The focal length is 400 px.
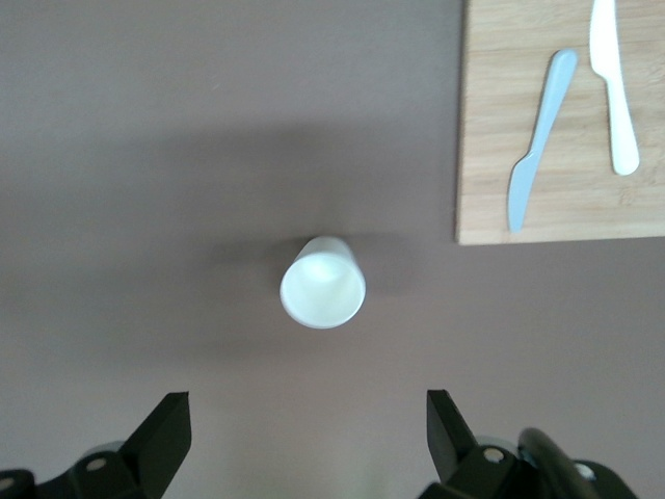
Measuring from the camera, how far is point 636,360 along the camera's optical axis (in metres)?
0.482

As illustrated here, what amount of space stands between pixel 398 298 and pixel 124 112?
347mm

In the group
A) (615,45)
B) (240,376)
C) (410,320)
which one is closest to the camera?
(615,45)

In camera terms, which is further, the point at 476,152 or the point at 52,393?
the point at 52,393

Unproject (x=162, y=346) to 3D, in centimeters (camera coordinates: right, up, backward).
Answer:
(-21.0, -11.6, -48.8)

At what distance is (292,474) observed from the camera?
0.555m

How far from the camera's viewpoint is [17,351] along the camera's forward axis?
0.494 meters

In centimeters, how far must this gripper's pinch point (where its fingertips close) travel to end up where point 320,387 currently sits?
35.8

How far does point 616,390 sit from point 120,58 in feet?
2.205

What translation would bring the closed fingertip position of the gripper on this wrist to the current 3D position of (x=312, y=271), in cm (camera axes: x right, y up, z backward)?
(-1.1, 4.0, -22.9)

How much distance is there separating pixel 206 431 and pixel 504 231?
0.450 meters

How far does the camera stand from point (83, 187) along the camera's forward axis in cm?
42.3

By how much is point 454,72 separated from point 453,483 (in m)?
0.374

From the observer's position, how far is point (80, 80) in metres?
0.387

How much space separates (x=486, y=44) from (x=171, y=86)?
0.979ft

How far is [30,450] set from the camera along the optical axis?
1.799ft

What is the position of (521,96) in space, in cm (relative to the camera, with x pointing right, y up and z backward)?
(17.5, 14.5, -37.4)

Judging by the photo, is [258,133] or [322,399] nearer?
[258,133]

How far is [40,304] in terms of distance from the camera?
0.471 metres

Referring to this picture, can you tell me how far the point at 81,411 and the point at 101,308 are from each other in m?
0.163

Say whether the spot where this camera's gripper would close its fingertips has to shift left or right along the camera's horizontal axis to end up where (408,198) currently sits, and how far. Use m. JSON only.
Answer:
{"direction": "right", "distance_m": 0.088}

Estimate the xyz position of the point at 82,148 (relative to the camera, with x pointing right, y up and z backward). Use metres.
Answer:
(-0.259, 0.106, -0.409)

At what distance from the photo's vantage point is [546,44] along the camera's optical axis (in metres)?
0.360

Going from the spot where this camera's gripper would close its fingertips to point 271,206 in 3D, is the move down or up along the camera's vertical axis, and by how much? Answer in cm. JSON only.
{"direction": "up", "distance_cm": 10.7}

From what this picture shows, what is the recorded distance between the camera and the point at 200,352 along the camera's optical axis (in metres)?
0.490

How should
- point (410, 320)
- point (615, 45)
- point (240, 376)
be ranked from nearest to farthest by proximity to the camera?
point (615, 45), point (410, 320), point (240, 376)

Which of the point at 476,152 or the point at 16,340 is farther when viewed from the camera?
the point at 16,340
